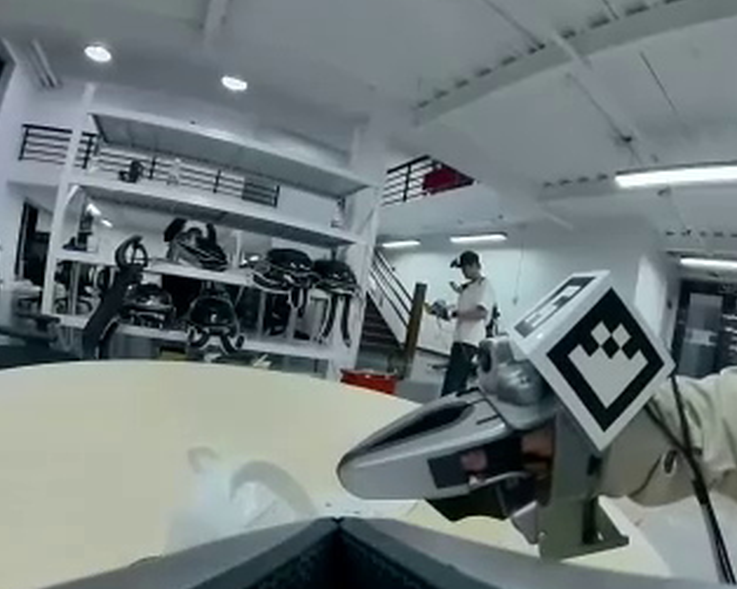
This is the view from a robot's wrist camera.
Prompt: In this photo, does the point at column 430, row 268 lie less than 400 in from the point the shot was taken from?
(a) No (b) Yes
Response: (b) Yes

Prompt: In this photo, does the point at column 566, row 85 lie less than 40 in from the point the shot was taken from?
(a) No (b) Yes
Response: (a) No

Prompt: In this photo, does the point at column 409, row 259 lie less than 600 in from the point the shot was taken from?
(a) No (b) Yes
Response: (b) Yes

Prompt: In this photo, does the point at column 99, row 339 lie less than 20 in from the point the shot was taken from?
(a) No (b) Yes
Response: (a) No

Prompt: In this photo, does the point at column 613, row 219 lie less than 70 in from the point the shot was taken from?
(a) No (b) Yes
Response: (a) No

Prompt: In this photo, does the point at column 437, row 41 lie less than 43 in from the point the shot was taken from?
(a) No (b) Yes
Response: (a) No

